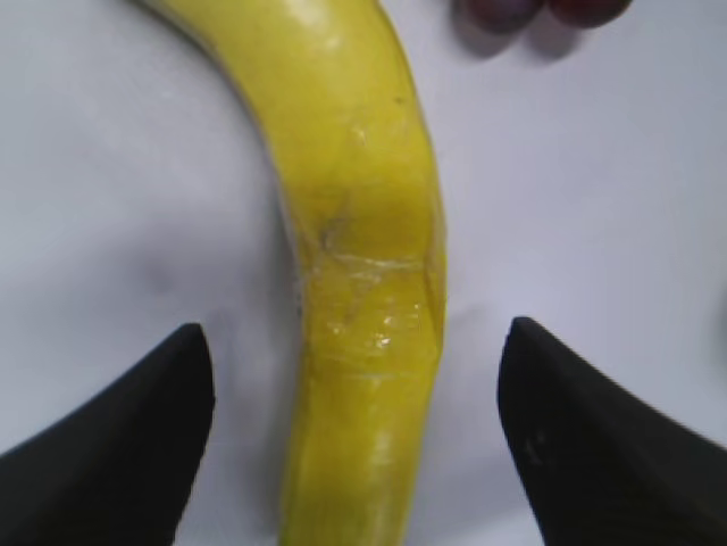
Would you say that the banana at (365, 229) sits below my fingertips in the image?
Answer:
No.
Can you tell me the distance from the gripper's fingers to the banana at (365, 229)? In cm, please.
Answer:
3.3 cm.
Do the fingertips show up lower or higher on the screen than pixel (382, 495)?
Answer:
Higher.
